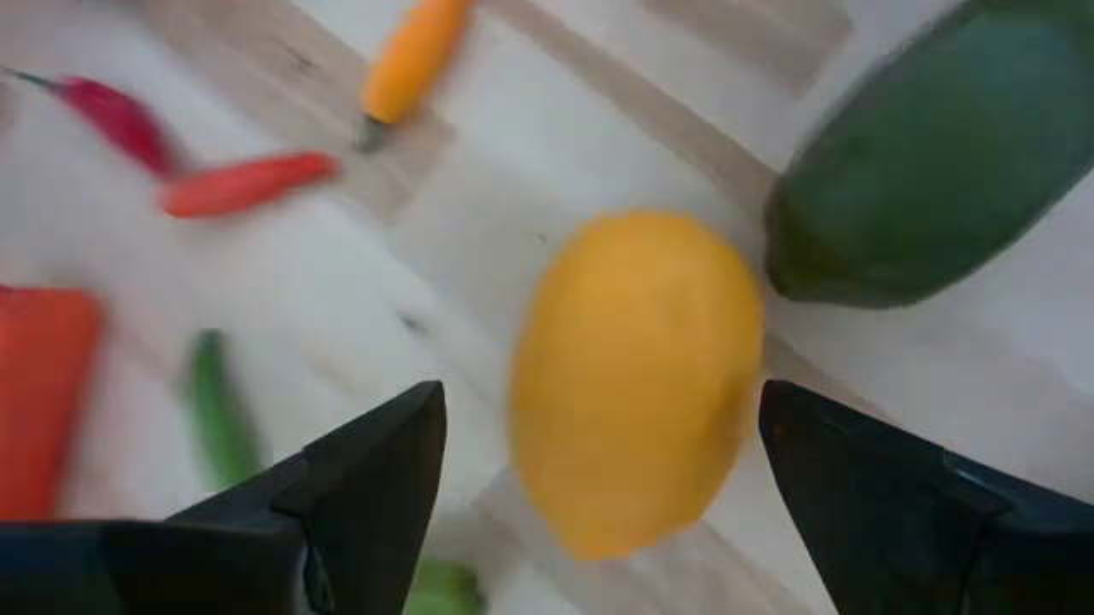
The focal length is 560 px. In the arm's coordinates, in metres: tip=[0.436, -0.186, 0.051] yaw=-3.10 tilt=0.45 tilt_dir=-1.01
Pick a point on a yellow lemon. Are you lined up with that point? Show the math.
Yellow lemon: at (636, 380)
Where the gripper would land: (608, 405)
Error right in the picture ≈ 0.006 m
Error up in the picture ≈ 0.006 m
Picture right, in the arm's axes = (cos(yaw), sin(yaw)) = (cos(-3.10), sin(-3.10)) = (-0.999, -0.042)
Picture up, in the arm's axes = (-sin(yaw), cos(yaw)) = (0.042, -0.999)
Move = error right × picture right + error up × picture up = 0.006 × (-0.999, -0.042) + 0.006 × (0.042, -0.999) = (-0.006, -0.006) m
Goal = tip + move = (0.436, -0.186) + (-0.006, -0.006) = (0.430, -0.192) m
Distance to move = √((-0.006)² + (-0.006)²) = 0.008 m
Lined up (within 0.02 m)? 0.008 < 0.02, so yes
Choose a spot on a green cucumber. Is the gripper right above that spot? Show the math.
Green cucumber: at (941, 163)
Where the gripper would land: (608, 405)
Error right in the picture ≈ 0.064 m
Error up in the picture ≈ 0.047 m
Picture right, in the arm's axes = (cos(yaw), sin(yaw)) = (cos(-3.10), sin(-3.10)) = (-0.999, -0.042)
Picture up, in the arm's axes = (-sin(yaw), cos(yaw)) = (0.042, -0.999)
Move = error right × picture right + error up × picture up = 0.064 × (-0.999, -0.042) + 0.047 × (0.042, -0.999) = (-0.062, -0.050) m
Goal = tip + move = (0.436, -0.186) + (-0.062, -0.050) = (0.374, -0.236) m
Distance to move = √((-0.062)² + (-0.050)²) = 0.080 m
Lined up (within 0.02 m)? 0.080 ≥ 0.02, so no
